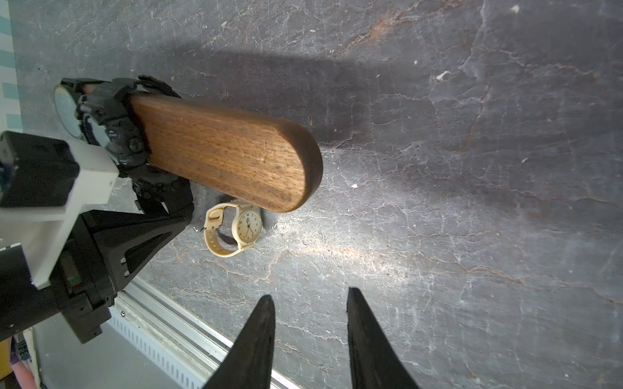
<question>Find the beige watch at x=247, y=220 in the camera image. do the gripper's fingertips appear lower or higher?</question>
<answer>lower</answer>
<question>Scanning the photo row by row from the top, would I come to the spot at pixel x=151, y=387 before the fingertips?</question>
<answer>no</answer>
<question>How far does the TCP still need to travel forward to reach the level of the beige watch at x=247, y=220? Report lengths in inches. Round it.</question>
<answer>4 inches</answer>
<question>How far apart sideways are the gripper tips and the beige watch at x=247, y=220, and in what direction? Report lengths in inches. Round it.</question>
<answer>2 inches left</answer>
